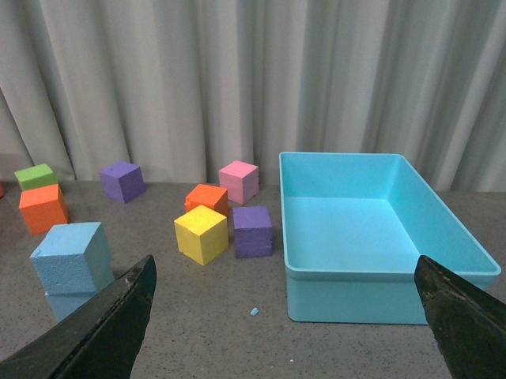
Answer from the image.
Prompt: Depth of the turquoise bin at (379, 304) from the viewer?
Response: 37.0 centimeters.

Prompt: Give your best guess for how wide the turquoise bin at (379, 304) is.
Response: 28.0 centimeters.

